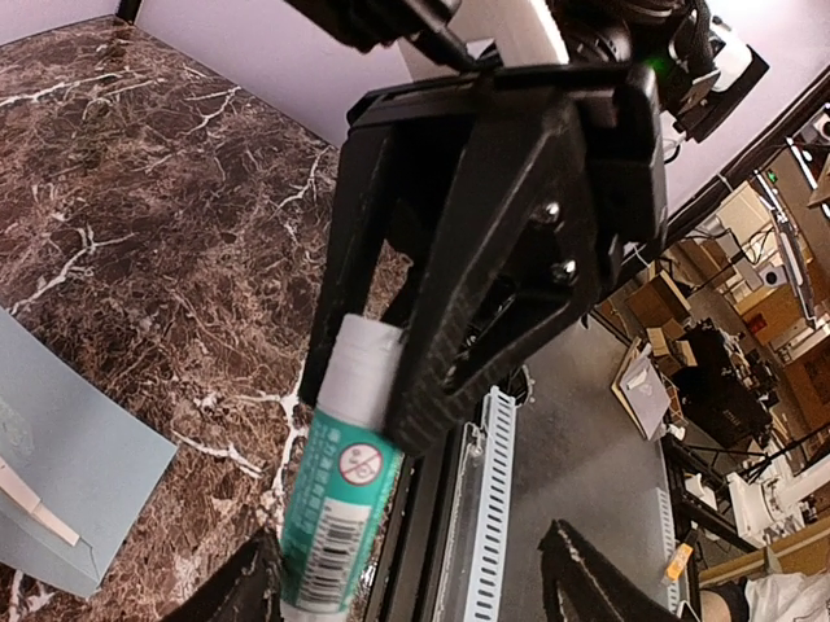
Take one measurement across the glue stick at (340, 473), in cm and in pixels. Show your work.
Real size ≈ 2.1 cm
Edge pixels: (301, 463), (390, 487)
Size in the image = √((390 - 301)² + (487 - 463)²) = 92 px
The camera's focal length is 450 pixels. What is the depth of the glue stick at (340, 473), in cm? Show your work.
Distance = focal length × real size / size in the image = 450 × 2.1 / 92 = 10.3 cm
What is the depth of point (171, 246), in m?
0.364
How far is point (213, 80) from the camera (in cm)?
55.8
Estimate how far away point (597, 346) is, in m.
0.733
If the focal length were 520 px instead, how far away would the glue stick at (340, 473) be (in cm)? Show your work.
Distance = focal length × real size / size in the image = 520 × 2.1 / 92 = 11.9 cm
